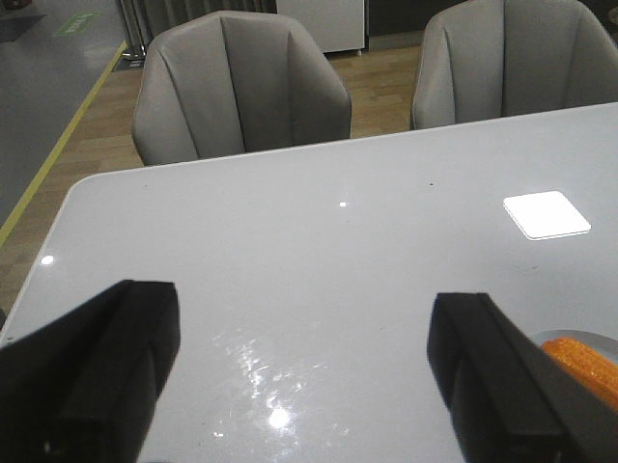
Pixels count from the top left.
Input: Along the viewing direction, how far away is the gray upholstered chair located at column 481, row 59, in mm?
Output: About 1047 millimetres
